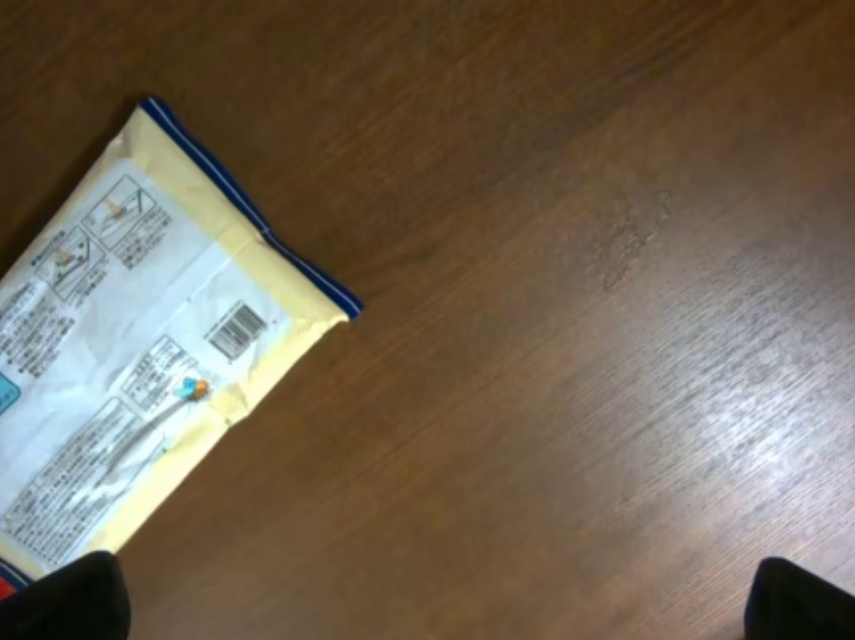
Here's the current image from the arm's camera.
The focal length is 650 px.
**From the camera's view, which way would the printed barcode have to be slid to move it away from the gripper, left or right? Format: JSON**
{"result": "left"}

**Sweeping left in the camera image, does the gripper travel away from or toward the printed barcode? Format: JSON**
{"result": "toward"}

